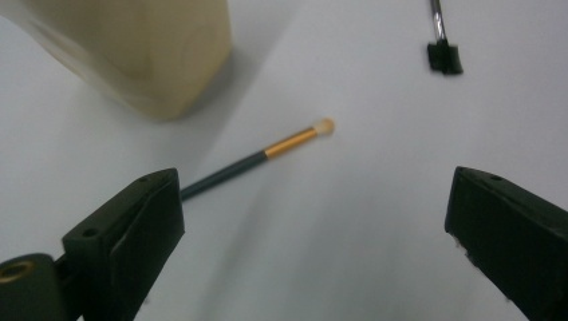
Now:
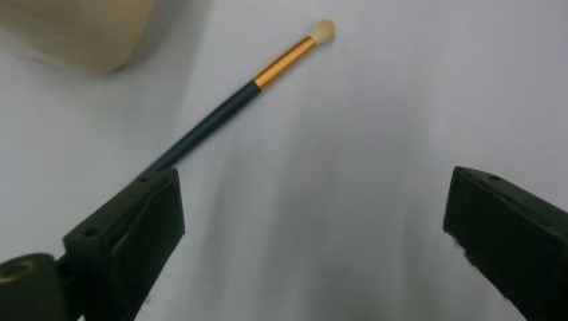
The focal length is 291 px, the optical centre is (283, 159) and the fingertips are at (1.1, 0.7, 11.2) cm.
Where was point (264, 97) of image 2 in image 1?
[270, 164]
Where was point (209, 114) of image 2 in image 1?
[225, 167]
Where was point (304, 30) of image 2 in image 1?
[311, 122]
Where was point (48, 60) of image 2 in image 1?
[124, 105]
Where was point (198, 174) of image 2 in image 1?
[206, 210]
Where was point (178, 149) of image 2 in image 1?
[196, 187]
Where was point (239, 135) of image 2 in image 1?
[246, 188]
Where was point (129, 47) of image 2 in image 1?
[181, 107]
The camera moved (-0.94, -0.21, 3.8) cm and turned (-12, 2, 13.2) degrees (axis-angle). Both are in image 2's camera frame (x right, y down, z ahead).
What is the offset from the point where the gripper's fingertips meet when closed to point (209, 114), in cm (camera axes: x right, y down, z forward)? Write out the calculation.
Same point in image 1: (225, 167)
Lens distortion: small
With the camera's turn undone = (225, 167) rotated by (12, -2, -13.2) degrees = (210, 120)
Parallax in y = 120 - 114 = 6 px, too small to triangulate
Depth by eye: about 13.8 cm
Right of the camera = (x - centre x) * depth / focal length = (209 - 283) * 13.8 / 291 = -3.5 cm
Down from the camera = (y - centre y) * depth / focal length = (114 - 159) * 13.8 / 291 = -2.1 cm
Offset = (right, down, depth) - fingertips = (-3.5, -2.1, 13.8) - (1.1, 0.7, 11.2) = (-4.6, -2.8, 2.6) cm
If I closed now, would that point be between the fingertips? no
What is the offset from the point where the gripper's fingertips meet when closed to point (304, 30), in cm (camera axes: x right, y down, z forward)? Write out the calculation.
Same point in image 1: (311, 122)
Lens distortion: small
With the camera's turn undone = (311, 122) rotated by (12, -2, -13.2) degrees = (285, 53)
Parallax in y = 53 - 30 = 23 px
Pixels from centre = 53 - 159 = -106 px
Depth = (focal length * move down - pixels from centre * move ahead) / parallax = (291 * (-0.21) - (-106) * 3.8) / 23 = (-61.11 - (-402.8)) / 23 = 341.69 / 23 = 14.9 cm
Right of the camera = (x - centre x) * depth / focal length = (304 - 283) * 14.9 / 291 = 1.1 cm
Down from the camera = (y - centre y) * depth / focal length = (30 - 159) * 14.9 / 291 = -6.6 cm
Offset = (right, down, depth) - fingertips = (1.1, -6.6, 14.9) - (1.1, 0.7, 11.2) = (0.0, -7.3, 3.7) cm
If I closed now, would that point be between the fingertips? no
